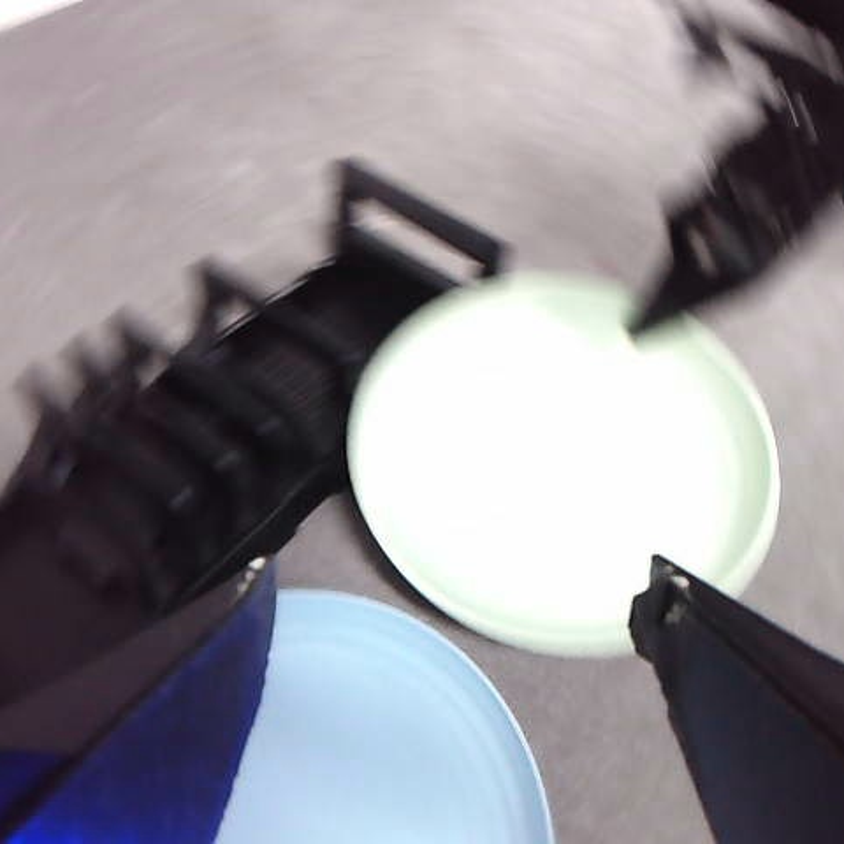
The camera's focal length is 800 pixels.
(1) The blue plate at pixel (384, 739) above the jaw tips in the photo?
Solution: no
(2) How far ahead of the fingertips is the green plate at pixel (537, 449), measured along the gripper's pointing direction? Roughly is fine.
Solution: 29 centimeters
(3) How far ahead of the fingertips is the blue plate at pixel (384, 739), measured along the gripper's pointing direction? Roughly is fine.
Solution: 16 centimeters
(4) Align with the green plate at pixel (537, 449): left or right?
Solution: right
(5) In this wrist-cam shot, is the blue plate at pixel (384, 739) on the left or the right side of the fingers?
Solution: left
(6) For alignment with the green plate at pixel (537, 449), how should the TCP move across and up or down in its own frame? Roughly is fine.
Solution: 4 centimeters to the right; 9 centimeters down
